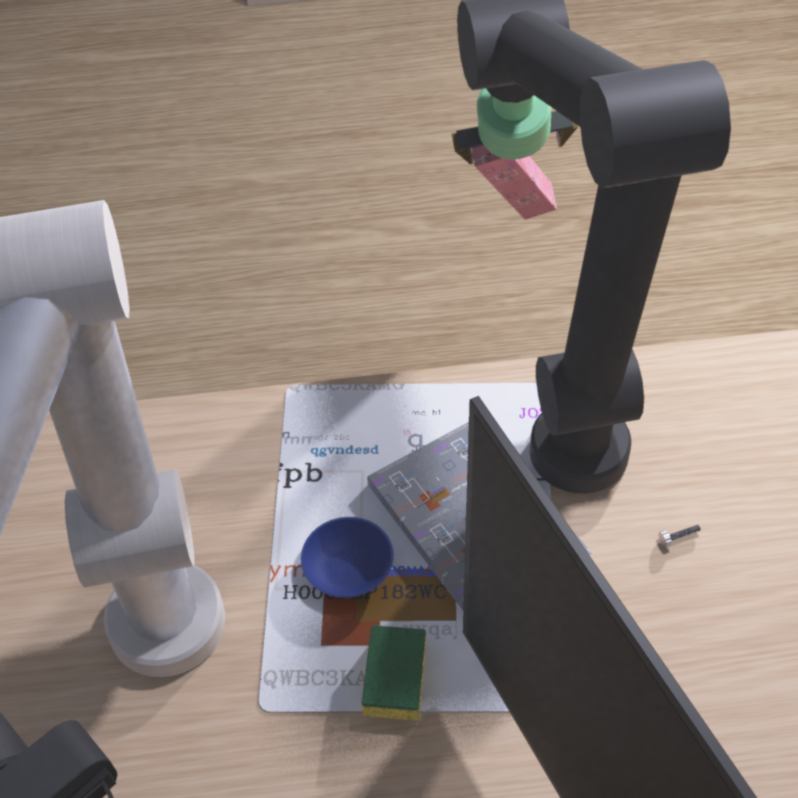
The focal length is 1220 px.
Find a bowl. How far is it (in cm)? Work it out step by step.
Location: (346, 557)
Opposite edges: (301, 557), (393, 557)
Size in the image = 393 - 301 = 92 px
Real size ~ 9.9 cm
Distance = focal length * real size / size in the image = 1220 * 9.9 / 92 = 131.3 cm
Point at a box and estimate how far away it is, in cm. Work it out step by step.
Location: (517, 182)
Opposite edges: (499, 192), (532, 161)
Size in the image = sqrt((532 - 499)**2 + (192 - 161)**2) = 45 px
Real size ~ 5.5 cm
Distance = focal length * real size / size in the image = 1220 * 5.5 / 45 = 149.1 cm
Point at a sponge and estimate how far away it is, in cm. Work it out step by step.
Location: (394, 673)
Opposite edges: (389, 717), (398, 627)
Size in the image = sqrt((398 - 389)**2 + (717 - 627)**2) = 90 px
Real size ~ 9.0 cm
Distance = focal length * real size / size in the image = 1220 * 9.0 / 90 = 122.0 cm
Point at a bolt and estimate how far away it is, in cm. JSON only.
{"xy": [676, 535], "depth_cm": 133.2}
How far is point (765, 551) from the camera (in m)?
1.332
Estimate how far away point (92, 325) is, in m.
0.959
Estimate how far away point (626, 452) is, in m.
1.374
